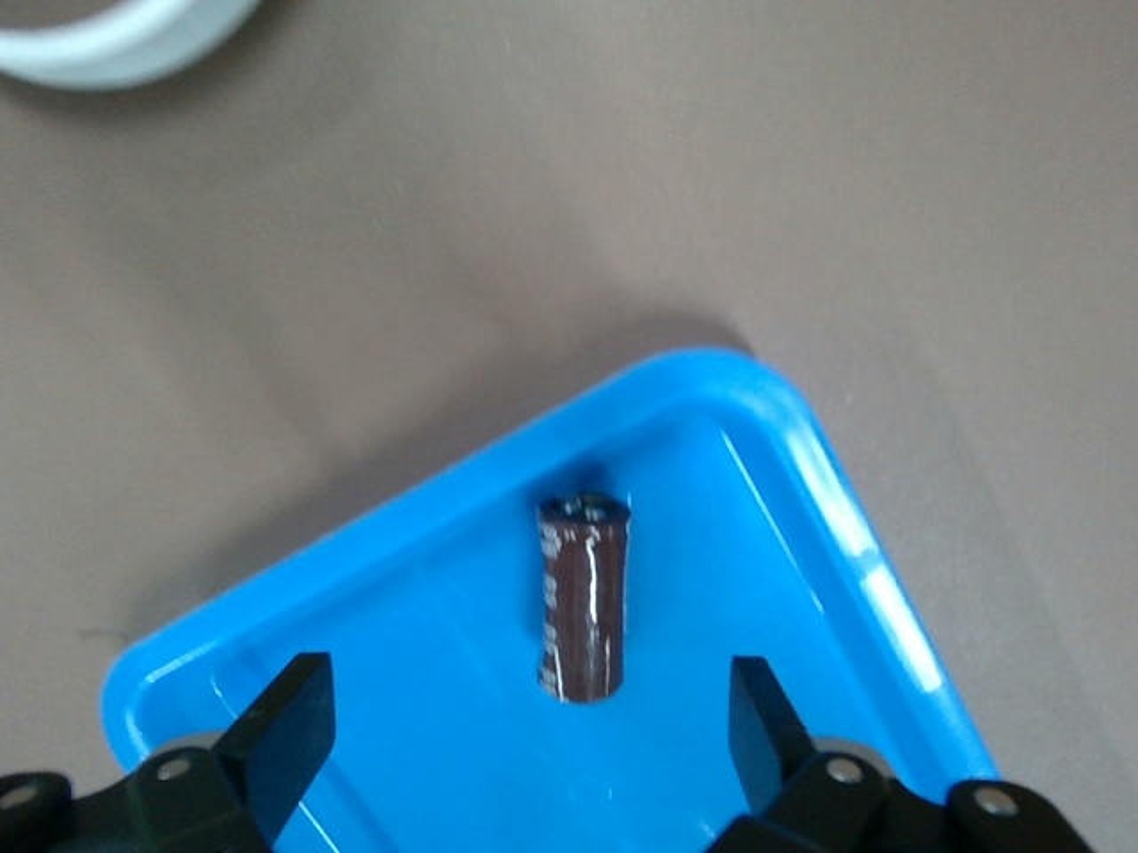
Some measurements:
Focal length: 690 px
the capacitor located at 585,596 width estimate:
26 millimetres
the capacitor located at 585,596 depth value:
211 millimetres
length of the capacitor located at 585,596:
68 millimetres
